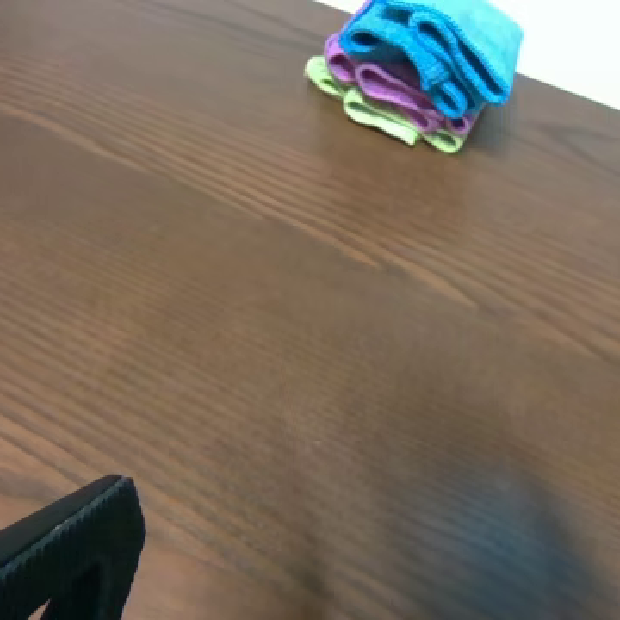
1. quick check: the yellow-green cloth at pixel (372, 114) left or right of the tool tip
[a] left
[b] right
a
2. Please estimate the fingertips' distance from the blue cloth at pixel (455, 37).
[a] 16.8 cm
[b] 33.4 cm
b
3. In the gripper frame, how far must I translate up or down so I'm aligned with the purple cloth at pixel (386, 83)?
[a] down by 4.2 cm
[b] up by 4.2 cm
b
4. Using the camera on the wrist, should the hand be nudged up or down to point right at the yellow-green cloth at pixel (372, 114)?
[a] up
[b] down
a
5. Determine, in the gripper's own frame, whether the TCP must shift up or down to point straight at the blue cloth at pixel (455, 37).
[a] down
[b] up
b
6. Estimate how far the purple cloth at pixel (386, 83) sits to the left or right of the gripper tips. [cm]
Left by 0.5 cm.
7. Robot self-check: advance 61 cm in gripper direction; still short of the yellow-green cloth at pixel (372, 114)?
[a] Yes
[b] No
b
